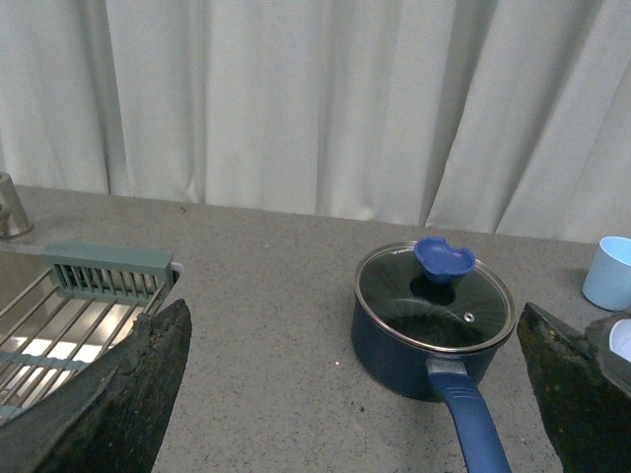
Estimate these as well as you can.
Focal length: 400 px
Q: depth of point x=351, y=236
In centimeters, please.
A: roughly 66.5 cm
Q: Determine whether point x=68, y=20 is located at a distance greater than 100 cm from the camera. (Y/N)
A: N
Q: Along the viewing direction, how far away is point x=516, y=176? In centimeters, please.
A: roughly 64.8 cm
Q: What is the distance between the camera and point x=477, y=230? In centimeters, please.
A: roughly 70.9 cm
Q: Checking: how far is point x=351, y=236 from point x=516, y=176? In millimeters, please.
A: roughly 290 mm
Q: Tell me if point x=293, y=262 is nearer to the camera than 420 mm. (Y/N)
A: N
